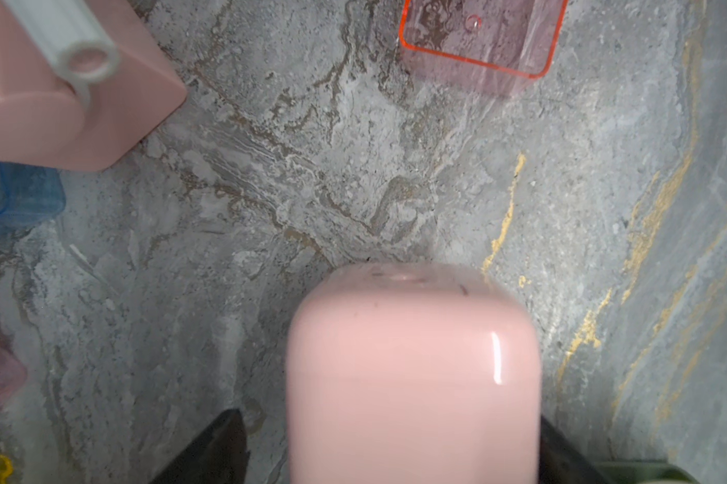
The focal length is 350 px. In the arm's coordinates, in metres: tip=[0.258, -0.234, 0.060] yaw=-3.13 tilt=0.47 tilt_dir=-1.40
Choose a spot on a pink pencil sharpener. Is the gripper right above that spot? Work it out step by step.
Pink pencil sharpener: pixel (412, 402)
Going straight down, the gripper lands at: (382, 430)
Error right in the image ~ 0.008 m
Error up in the image ~ 0.021 m
Image right, in the arm's axes = (cos(yaw), sin(yaw)) = (cos(-3.13), sin(-3.13)) = (-1.000, -0.012)
Image up, in the arm's axes = (-sin(yaw), cos(yaw)) = (0.012, -1.000)
Move = error right * image right + error up * image up = 0.008 * (-1.000, -0.012) + 0.021 * (0.012, -1.000) = (-0.008, -0.021) m
New position = tip + move = (0.258, -0.234) + (-0.008, -0.021) = (0.250, -0.255) m
Length of the move = sqrt((-0.008)**2 + (-0.021)**2) = 0.022 m
Lined up (within 0.02 m)? 0.022 >= 0.02, so no
